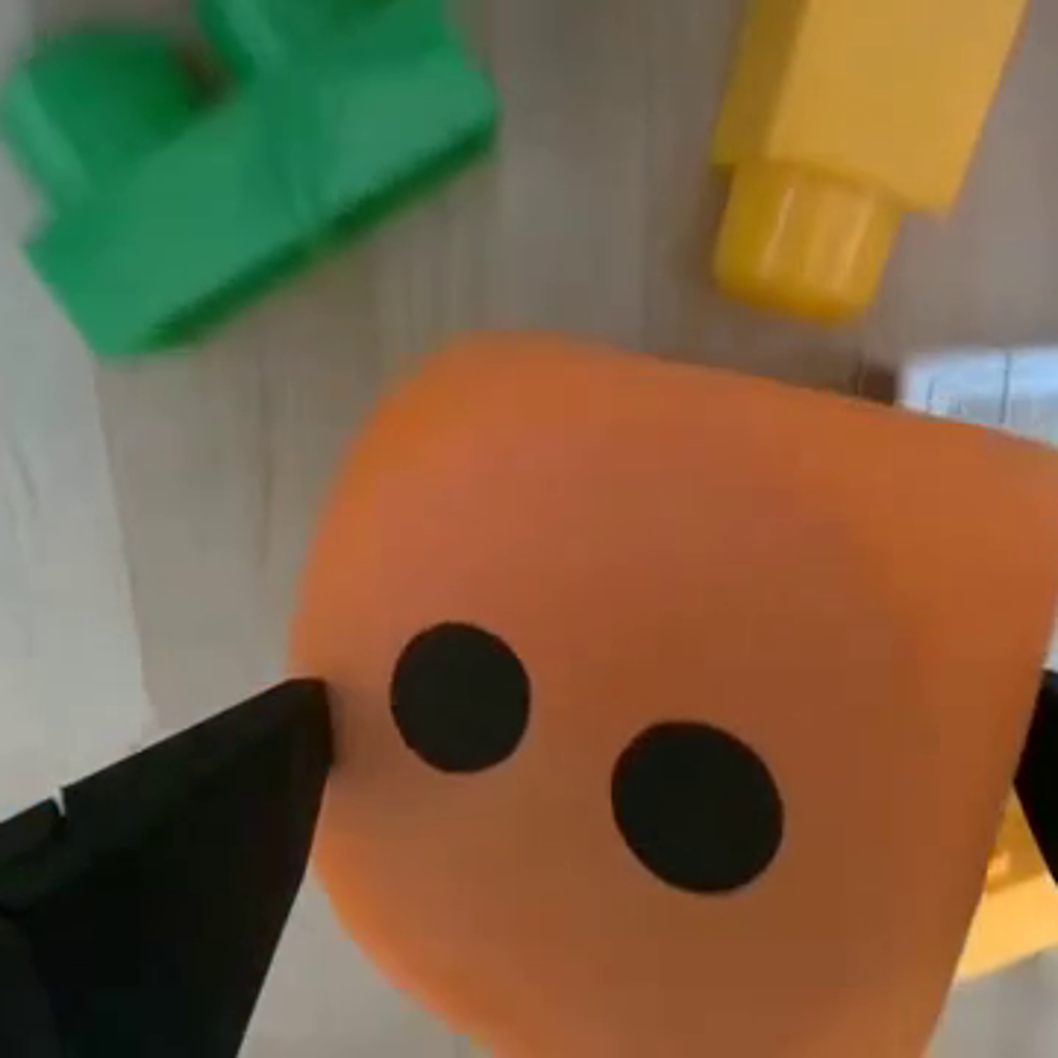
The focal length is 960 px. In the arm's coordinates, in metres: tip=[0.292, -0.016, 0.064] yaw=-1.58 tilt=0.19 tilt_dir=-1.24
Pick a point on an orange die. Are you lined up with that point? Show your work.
Orange die: pixel (697, 692)
Going straight down, the gripper lands at: (659, 704)
Error right in the picture ≈ 0.000 m
Error up in the picture ≈ 0.009 m
Picture right, in the arm's axes = (cos(yaw), sin(yaw)) = (cos(-1.58), sin(-1.58)) = (-0.009, -1.000)
Picture up, in the arm's axes = (-sin(yaw), cos(yaw)) = (1.000, -0.009)
Move = error right × picture right + error up × picture up = 0.000 × (-0.009, -1.000) + 0.009 × (1.000, -0.009) = (0.009, 0.000) m
Target = tip + move = (0.292, -0.016) + (0.009, 0.000) = (0.301, -0.016) m
Length of the move = √(0.009² + 0.000²) = 0.009 m
Lined up (within 0.02 m)? 0.009 < 0.02, so yes
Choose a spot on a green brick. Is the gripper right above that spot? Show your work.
Green brick: pixel (248, 163)
Going straight down, the gripper lands at: (659, 704)
Error right in the picture ≈ -0.044 m
Error up in the picture ≈ 0.061 m
Picture right, in the arm's axes = (cos(yaw), sin(yaw)) = (cos(-1.58), sin(-1.58)) = (-0.009, -1.000)
Picture up, in the arm's axes = (-sin(yaw), cos(yaw)) = (1.000, -0.009)
Move = error right × picture right + error up × picture up = -0.044 × (-0.009, -1.000) + 0.061 × (1.000, -0.009) = (0.061, 0.043) m
Target = tip + move = (0.292, -0.016) + (0.061, 0.043) = (0.353, 0.027) m
Length of the move = √(0.061² + 0.043²) = 0.075 m
Lined up (within 0.02 m)? 0.075 ≥ 0.02, so no
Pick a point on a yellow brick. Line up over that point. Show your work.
Yellow brick: pixel (859, 133)
Going straight down, the gripper lands at: (659, 704)
Error right in the picture ≈ 0.036 m
Error up in the picture ≈ 0.065 m
Picture right, in the arm's axes = (cos(yaw), sin(yaw)) = (cos(-1.58), sin(-1.58)) = (-0.009, -1.000)
Picture up, in the arm's axes = (-sin(yaw), cos(yaw)) = (1.000, -0.009)
Move = error right × picture right + error up × picture up = 0.036 × (-0.009, -1.000) + 0.065 × (1.000, -0.009) = (0.065, -0.037) m
Target = tip + move = (0.292, -0.016) + (0.065, -0.037) = (0.357, -0.053) m
Length of the move = √(0.065² + (-0.037)²) = 0.075 m
Lined up before the move (within 0.02 m)? 0.075 ≥ 0.02, so no
